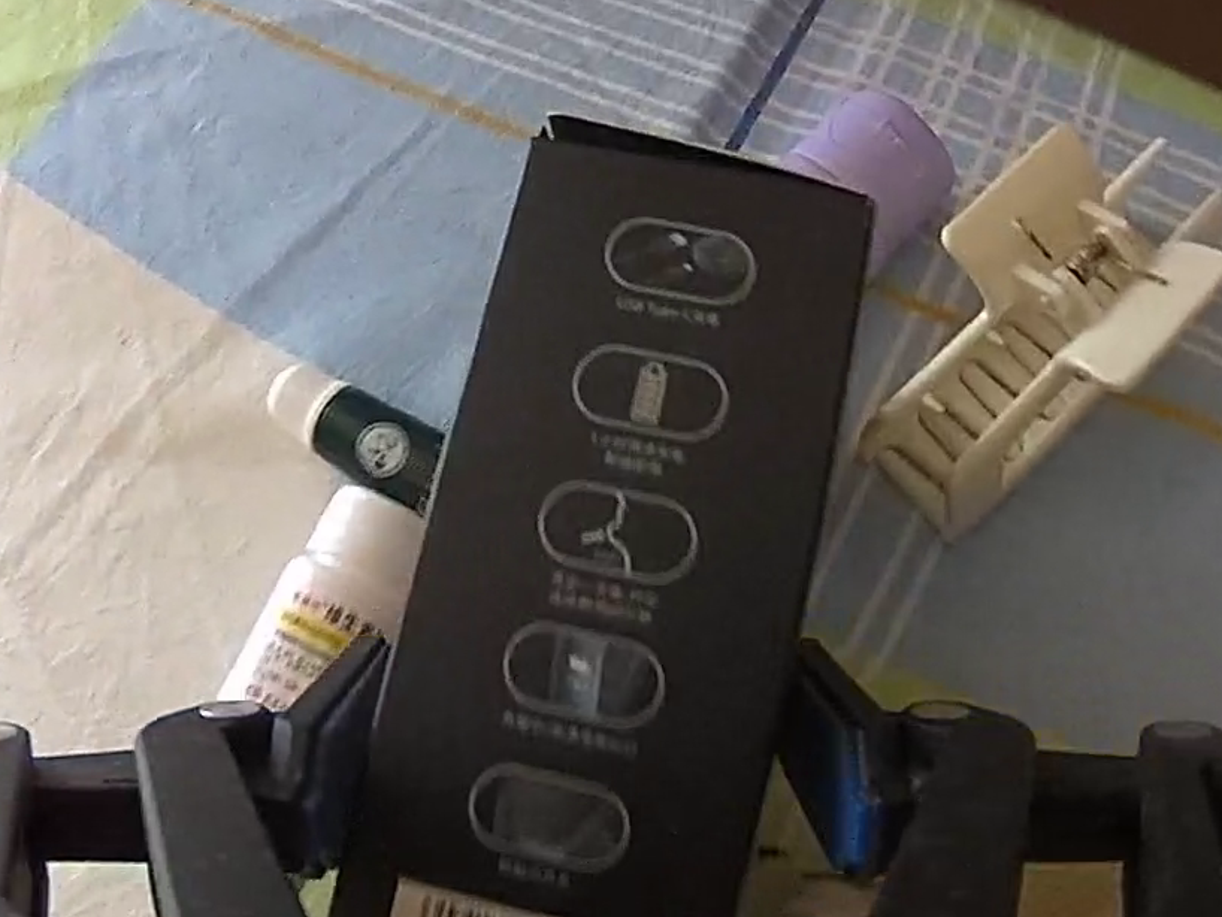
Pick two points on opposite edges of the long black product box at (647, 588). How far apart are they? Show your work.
Physical size ~ 4.1 cm
Edges: (427, 536), (798, 624)
Size in pixels = sqrt((798 - 427)**2 + (624 - 536)**2) = 381 px
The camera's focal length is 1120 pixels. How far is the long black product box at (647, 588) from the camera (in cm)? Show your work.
Depth = focal length * physical size / size in pixels = 1120 * 4.1 / 381 = 12.1 cm
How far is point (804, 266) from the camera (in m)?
0.125
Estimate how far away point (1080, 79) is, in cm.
24.3
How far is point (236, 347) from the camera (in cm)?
24.2
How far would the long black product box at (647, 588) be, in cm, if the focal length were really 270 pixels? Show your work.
Depth = focal length * physical size / size in pixels = 270 * 4.1 / 381 = 2.9 cm
